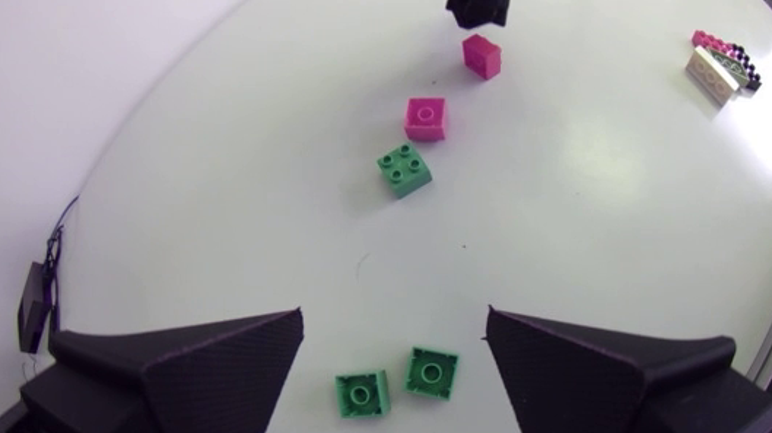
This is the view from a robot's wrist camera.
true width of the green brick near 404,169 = 3.1 cm
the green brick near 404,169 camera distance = 24.9 cm
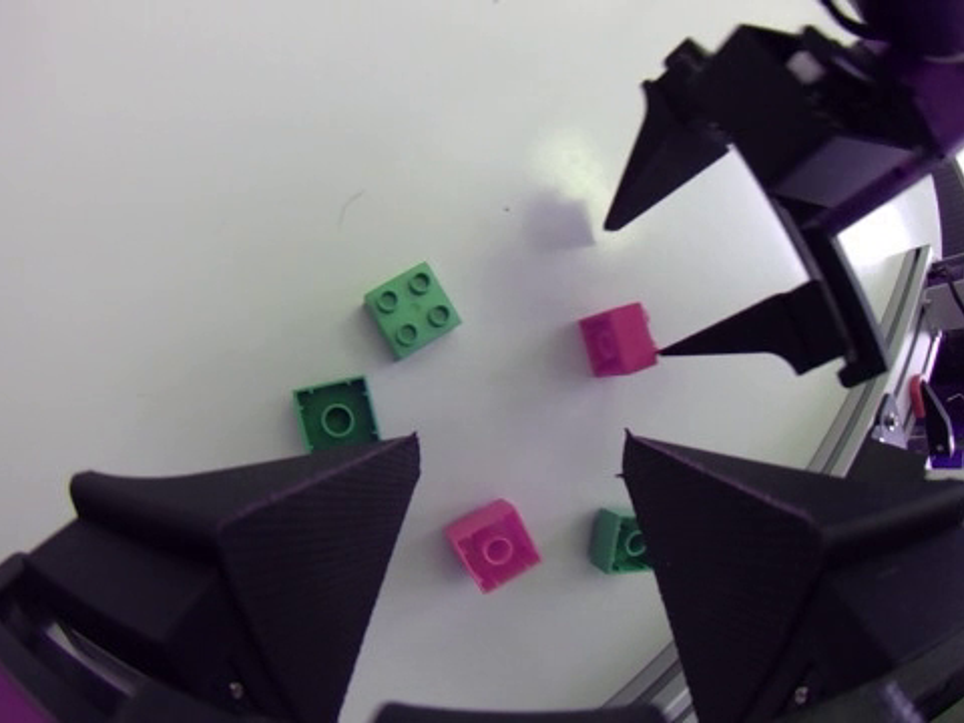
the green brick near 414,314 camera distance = 18.7 cm
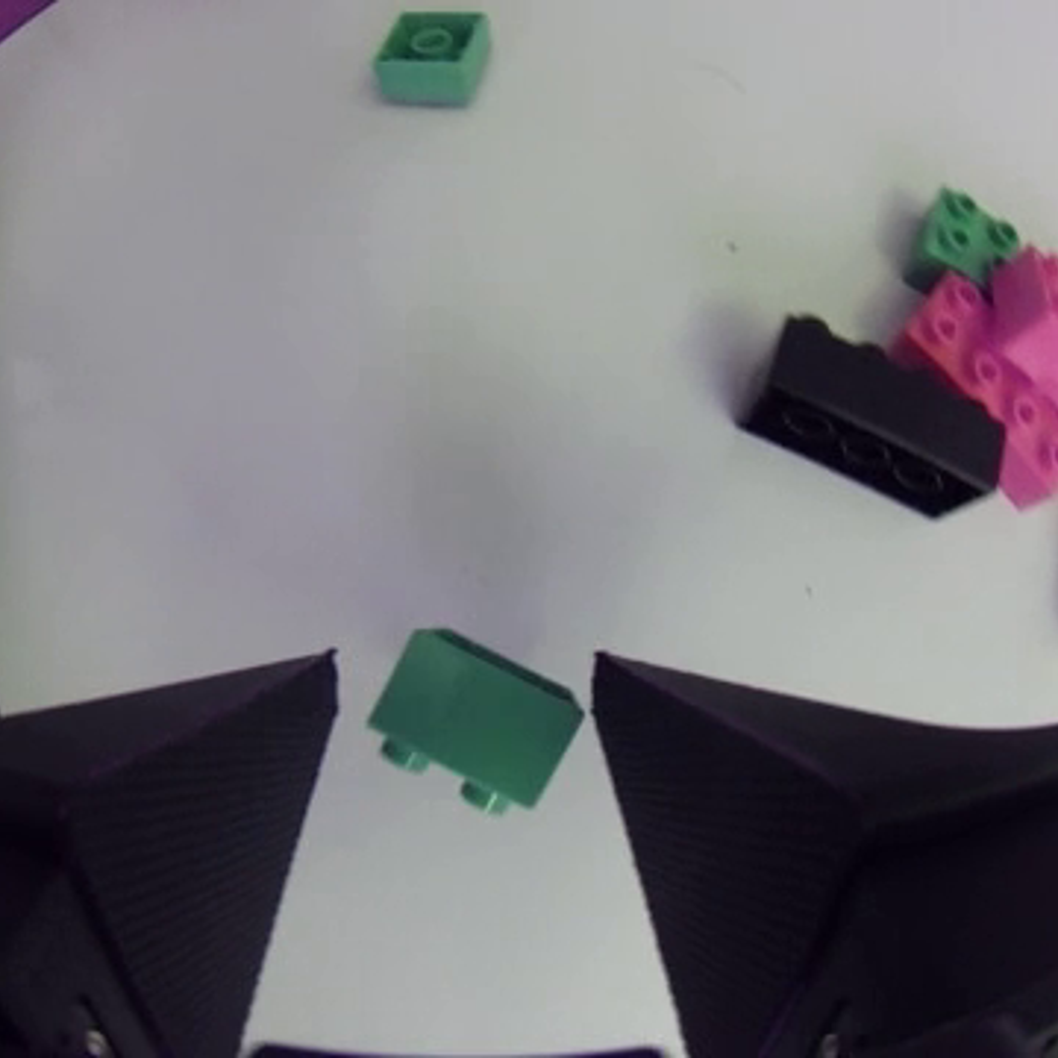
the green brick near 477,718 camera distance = 12.4 cm
